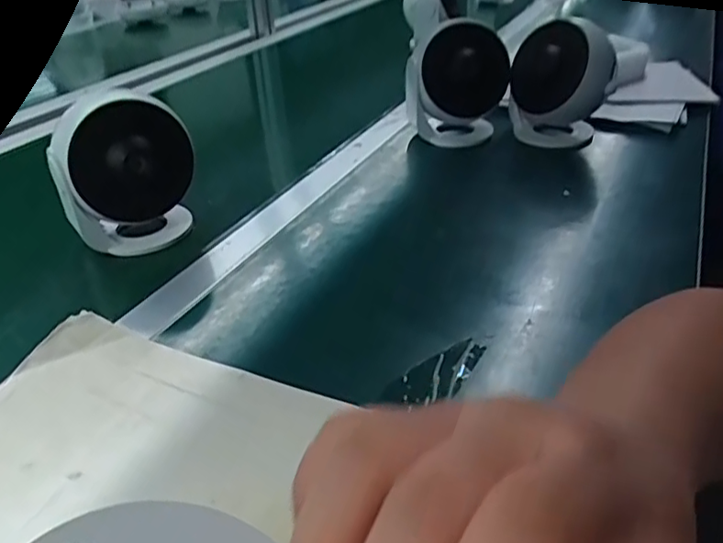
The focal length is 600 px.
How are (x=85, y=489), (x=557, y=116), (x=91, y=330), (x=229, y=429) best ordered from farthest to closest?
(x=557, y=116) > (x=91, y=330) > (x=229, y=429) > (x=85, y=489)

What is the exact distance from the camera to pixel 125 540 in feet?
0.507

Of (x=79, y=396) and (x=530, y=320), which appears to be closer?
(x=79, y=396)

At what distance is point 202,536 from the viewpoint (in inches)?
6.49

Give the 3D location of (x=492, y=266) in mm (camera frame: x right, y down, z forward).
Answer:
(108, -4, 498)

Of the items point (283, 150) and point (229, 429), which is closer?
point (229, 429)

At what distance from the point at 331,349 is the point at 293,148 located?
1.060 m

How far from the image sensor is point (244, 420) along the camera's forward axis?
0.367 meters

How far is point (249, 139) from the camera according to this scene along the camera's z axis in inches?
57.13

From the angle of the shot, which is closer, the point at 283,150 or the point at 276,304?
the point at 276,304

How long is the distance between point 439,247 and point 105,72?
147.3 centimetres

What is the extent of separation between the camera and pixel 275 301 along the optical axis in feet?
1.552

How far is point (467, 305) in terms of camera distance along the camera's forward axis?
1.507 ft

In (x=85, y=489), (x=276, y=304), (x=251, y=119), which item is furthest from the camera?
(x=251, y=119)

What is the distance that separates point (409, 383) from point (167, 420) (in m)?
0.152

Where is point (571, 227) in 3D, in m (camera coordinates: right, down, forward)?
(0.192, -0.041, 0.550)

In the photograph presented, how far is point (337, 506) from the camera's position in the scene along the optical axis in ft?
0.404

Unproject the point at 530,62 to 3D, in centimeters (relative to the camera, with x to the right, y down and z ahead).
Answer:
(19.1, -23.5, 67.8)

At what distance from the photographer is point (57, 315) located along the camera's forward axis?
1.494ft

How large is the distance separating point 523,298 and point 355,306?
12.8cm

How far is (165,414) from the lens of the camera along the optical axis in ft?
1.211

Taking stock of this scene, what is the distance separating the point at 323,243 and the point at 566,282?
209mm

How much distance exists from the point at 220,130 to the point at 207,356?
113.6cm
